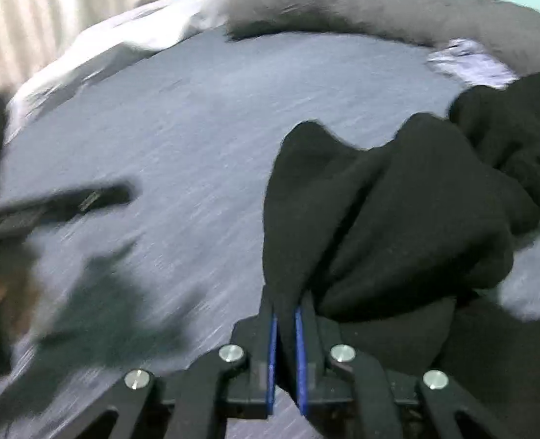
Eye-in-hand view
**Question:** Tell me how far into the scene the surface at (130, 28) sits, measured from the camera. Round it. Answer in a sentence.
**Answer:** The surface at (130, 28) sits about 101 cm away.

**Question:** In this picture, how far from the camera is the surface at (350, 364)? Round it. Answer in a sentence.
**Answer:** The camera is 7 cm from the surface at (350, 364).

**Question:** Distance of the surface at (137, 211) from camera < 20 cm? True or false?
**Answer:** false

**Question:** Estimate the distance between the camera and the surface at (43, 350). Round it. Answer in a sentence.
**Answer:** It's 22 cm away.

